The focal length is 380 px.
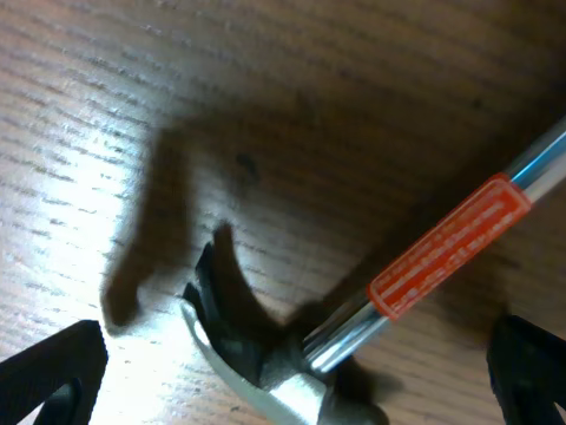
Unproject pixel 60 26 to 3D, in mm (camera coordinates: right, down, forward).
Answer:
(-43, -36, 72)

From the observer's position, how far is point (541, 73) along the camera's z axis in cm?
7.2

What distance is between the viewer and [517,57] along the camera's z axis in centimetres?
7.1

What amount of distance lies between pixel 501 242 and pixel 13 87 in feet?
0.361

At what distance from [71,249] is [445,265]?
0.279 feet

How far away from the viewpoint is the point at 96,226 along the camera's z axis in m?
0.090

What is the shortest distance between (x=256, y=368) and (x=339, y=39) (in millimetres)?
74

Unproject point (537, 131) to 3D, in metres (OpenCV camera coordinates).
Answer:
(0.051, -0.016, 0.076)

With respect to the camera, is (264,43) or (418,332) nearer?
(264,43)

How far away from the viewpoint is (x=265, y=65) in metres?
0.074

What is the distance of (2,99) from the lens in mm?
79

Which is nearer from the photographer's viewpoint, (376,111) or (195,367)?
(376,111)

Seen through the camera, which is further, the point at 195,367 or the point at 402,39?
the point at 195,367

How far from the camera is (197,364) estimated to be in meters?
0.105

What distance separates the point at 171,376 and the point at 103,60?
0.083m

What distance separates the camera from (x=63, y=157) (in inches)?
3.27

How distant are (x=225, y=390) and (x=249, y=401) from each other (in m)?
0.018

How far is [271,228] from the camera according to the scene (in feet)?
0.287

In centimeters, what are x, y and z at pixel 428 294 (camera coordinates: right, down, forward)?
(3.5, 2.0, 9.3)

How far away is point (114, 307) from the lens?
0.099 meters

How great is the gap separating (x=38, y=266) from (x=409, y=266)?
0.089m
